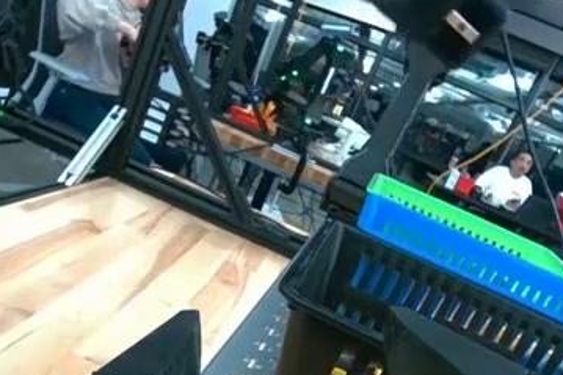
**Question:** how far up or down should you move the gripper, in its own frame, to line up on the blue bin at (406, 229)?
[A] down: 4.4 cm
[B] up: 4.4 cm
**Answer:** A

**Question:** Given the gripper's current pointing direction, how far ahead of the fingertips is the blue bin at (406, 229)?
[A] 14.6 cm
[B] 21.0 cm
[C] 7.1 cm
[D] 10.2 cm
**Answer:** B

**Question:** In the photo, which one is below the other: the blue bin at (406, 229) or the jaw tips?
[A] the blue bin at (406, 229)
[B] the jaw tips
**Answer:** B

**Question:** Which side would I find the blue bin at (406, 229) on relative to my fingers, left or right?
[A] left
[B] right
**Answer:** B

